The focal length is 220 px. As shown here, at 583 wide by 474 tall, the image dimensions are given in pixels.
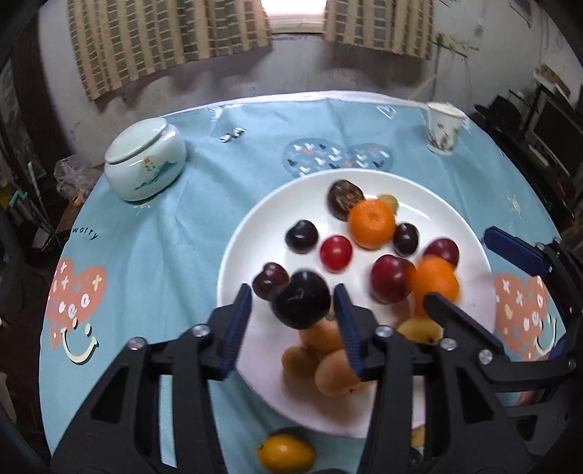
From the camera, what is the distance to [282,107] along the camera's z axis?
0.405m

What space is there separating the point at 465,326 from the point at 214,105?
573 millimetres

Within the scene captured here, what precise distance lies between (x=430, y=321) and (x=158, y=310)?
236 millimetres

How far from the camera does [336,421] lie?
0.109 meters

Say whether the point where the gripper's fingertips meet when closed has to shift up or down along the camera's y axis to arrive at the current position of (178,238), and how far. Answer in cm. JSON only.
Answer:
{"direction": "up", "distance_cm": 2.7}

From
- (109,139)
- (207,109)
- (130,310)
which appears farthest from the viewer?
(109,139)

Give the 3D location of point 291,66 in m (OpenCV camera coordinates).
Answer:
(0.001, -0.675, 0.740)

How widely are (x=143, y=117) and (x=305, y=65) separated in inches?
31.06

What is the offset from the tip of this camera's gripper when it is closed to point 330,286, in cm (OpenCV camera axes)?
(3.5, 1.4, 6.1)

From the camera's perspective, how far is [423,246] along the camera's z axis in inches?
8.21

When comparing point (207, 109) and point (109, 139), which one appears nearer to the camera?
point (207, 109)

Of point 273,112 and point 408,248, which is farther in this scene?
point 273,112

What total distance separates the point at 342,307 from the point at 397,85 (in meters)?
1.095

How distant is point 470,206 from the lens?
0.244 m

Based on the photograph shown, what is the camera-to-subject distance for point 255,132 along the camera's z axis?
348mm

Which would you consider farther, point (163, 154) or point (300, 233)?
point (163, 154)

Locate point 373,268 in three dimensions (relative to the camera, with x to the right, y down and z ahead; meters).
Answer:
(0.066, 0.030, 0.170)

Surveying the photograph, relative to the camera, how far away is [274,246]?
0.698 feet

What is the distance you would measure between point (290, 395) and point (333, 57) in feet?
3.374

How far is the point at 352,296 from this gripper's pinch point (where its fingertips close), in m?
0.080

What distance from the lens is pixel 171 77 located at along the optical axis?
696 millimetres

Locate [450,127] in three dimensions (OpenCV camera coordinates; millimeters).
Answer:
(263, -171, 270)

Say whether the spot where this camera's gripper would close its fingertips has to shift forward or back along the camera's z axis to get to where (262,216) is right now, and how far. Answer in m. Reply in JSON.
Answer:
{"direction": "forward", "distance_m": 0.083}

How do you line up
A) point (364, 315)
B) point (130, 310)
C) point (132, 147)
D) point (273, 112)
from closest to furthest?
point (364, 315), point (130, 310), point (132, 147), point (273, 112)

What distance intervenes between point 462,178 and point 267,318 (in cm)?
35.0

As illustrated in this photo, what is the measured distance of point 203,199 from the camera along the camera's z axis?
10.43 inches

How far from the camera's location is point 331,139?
0.334 m
